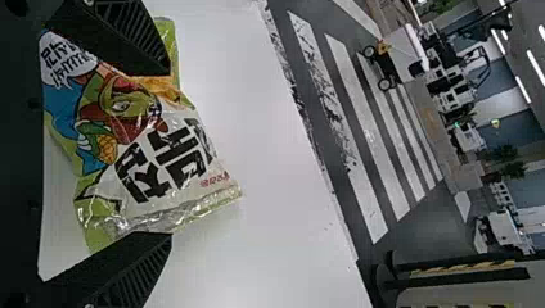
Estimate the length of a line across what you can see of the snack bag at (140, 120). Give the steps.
True size ≈ 12.2 cm
Endpoints: (61, 147), (190, 104)
Size in pixels = sqrt((190 - 61)^2 + (147 - 104)^2) = 136 px
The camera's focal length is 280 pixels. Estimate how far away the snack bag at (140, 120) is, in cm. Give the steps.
Depth = focal length * true size / size in pixels = 280 * 12.2 / 136 = 25.1 cm
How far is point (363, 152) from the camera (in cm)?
280.0
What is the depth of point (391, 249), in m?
2.487
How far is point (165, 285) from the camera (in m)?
0.262
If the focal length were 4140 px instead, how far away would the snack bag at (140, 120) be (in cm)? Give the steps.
Depth = focal length * true size / size in pixels = 4140 * 12.2 / 136 = 371.4 cm
